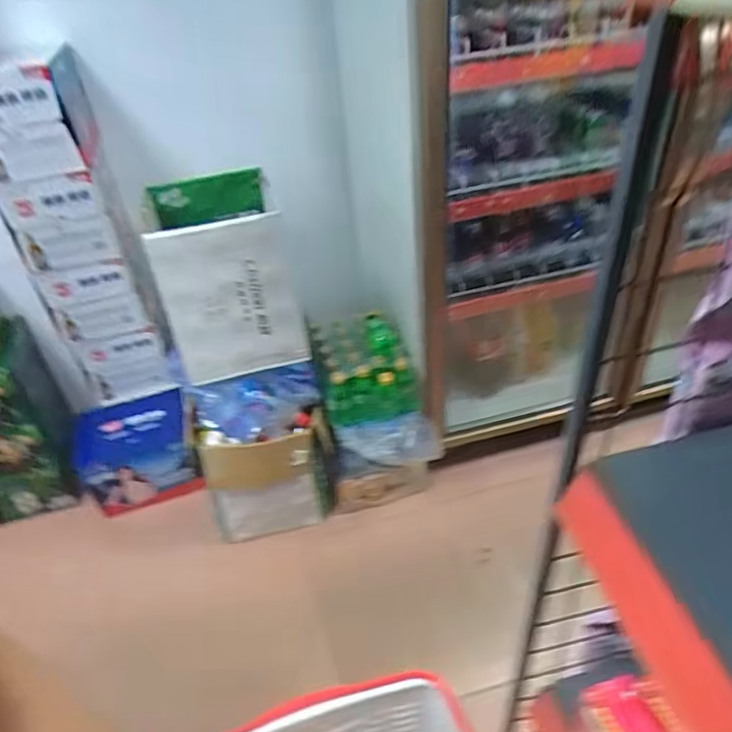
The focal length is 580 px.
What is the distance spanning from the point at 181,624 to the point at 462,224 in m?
1.235

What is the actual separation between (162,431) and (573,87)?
1.391 meters

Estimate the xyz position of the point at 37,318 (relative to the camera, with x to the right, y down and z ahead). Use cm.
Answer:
(-96.5, -13.9, 169.7)

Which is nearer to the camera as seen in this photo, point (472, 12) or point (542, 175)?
point (472, 12)

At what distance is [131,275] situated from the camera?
1.697m

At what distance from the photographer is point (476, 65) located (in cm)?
110.9

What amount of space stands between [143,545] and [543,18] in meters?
1.644

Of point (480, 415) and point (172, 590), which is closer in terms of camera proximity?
point (172, 590)

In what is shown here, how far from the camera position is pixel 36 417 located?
1620mm

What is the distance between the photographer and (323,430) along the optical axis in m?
1.504

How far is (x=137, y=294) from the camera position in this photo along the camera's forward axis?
1.716 m

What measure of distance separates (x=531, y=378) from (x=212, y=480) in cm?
94.4

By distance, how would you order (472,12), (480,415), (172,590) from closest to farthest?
(472,12), (172,590), (480,415)

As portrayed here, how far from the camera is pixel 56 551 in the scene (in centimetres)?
166.7

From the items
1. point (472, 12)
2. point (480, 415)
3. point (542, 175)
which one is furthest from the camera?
point (480, 415)

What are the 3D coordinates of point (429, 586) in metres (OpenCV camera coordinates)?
(0.158, 0.552, 1.449)

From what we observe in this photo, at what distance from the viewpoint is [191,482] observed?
1.737 metres

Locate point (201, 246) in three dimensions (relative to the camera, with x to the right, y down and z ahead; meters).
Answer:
(-0.336, -0.245, 1.188)

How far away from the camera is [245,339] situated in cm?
132.0

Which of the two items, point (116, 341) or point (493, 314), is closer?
point (493, 314)

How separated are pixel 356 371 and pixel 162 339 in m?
0.688

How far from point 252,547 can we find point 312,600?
0.239 meters

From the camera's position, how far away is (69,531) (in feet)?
5.646
